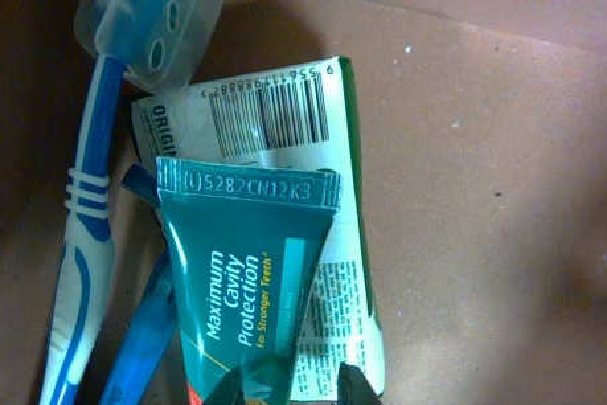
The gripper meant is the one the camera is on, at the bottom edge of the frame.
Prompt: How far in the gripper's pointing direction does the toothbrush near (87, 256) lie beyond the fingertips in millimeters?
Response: 10

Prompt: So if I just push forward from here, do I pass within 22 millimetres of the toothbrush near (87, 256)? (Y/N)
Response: N

